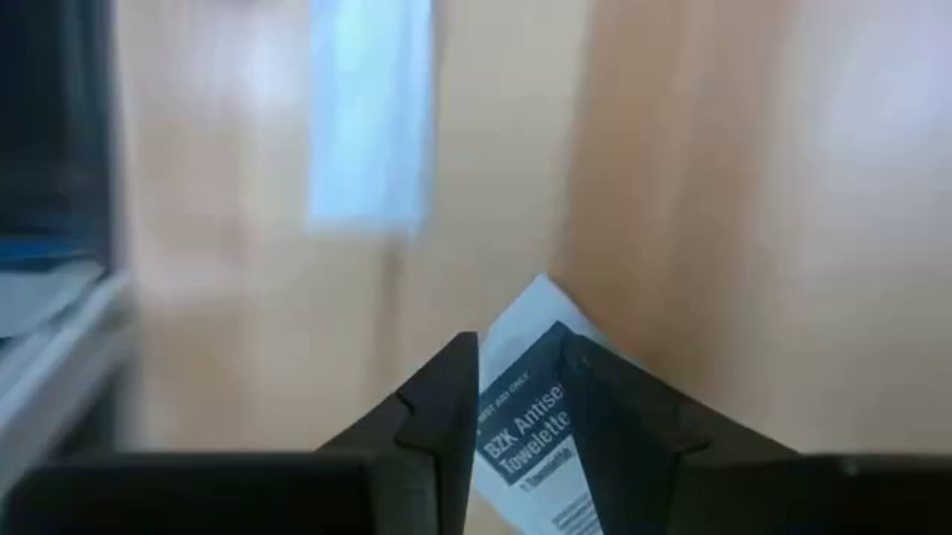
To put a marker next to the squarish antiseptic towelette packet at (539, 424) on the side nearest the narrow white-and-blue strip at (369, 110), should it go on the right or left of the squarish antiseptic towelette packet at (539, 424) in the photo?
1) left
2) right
1) left
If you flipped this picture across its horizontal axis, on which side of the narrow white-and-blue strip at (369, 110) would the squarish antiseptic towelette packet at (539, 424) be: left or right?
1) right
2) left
1) right
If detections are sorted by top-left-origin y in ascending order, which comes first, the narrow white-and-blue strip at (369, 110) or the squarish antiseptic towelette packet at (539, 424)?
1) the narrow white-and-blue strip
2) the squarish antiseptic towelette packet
1) the narrow white-and-blue strip
